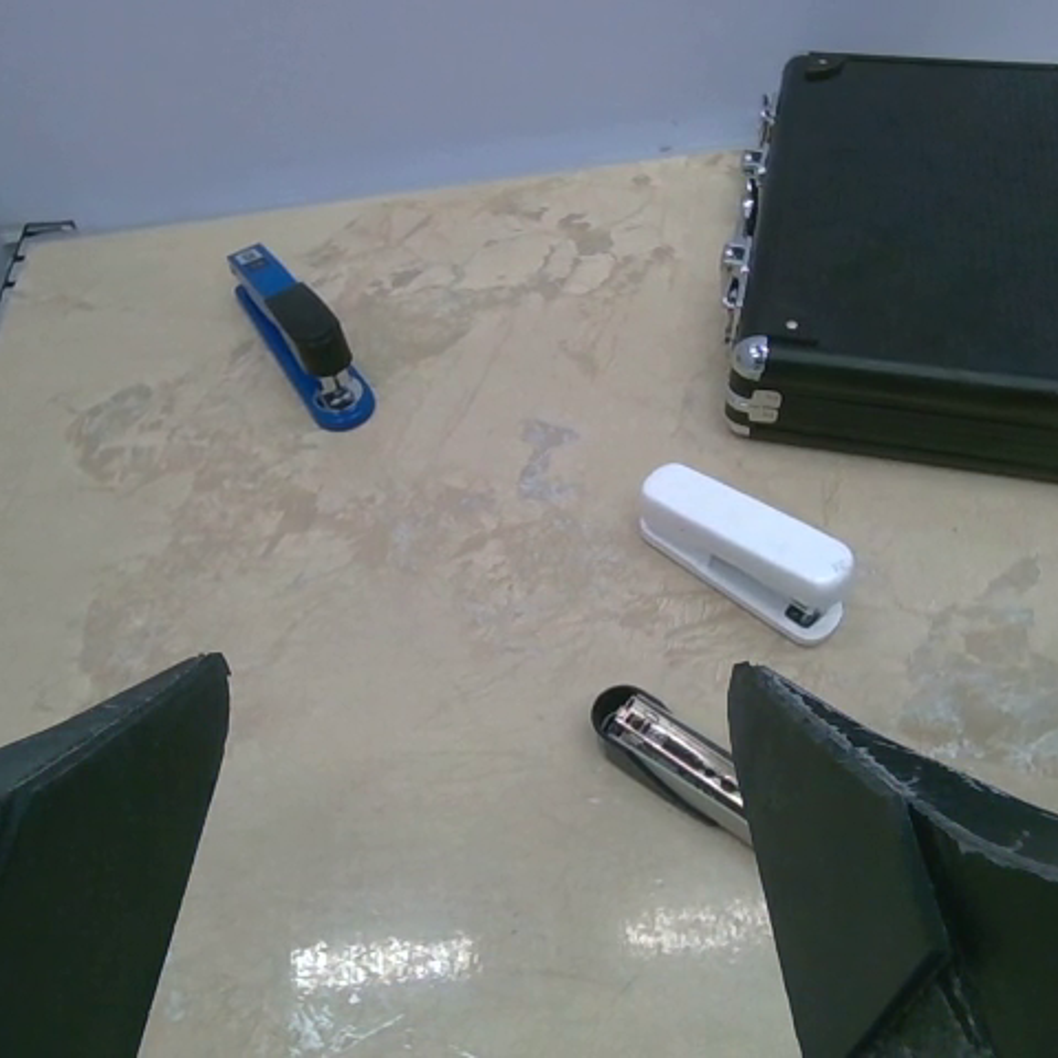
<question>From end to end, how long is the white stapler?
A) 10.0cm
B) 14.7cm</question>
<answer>A</answer>
